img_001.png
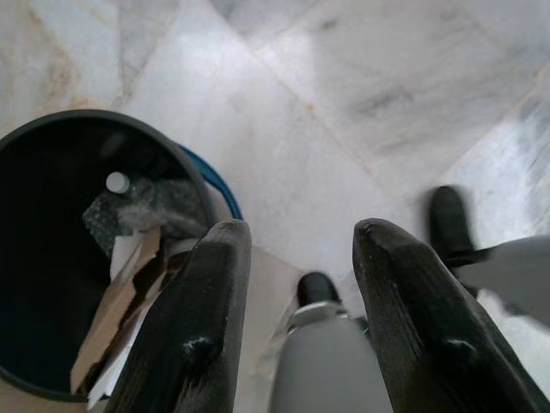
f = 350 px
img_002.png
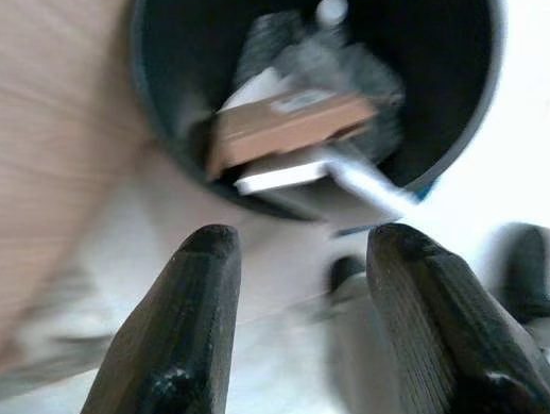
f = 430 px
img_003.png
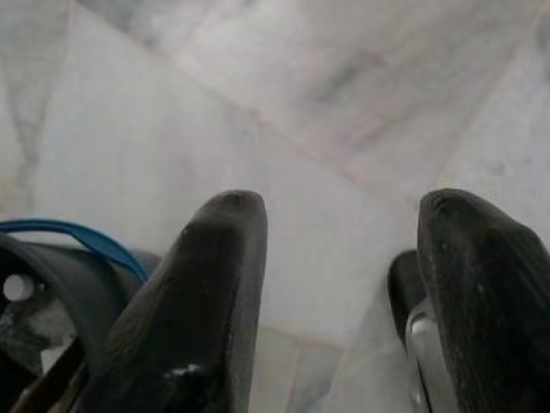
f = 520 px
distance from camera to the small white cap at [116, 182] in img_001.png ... 49 cm
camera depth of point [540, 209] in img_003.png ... 59 cm
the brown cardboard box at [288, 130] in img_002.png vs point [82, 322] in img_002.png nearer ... the brown cardboard box at [288, 130] in img_002.png
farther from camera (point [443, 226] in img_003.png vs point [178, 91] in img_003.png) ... point [178, 91] in img_003.png
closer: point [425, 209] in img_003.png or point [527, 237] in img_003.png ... point [527, 237] in img_003.png
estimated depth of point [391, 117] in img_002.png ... 50 cm
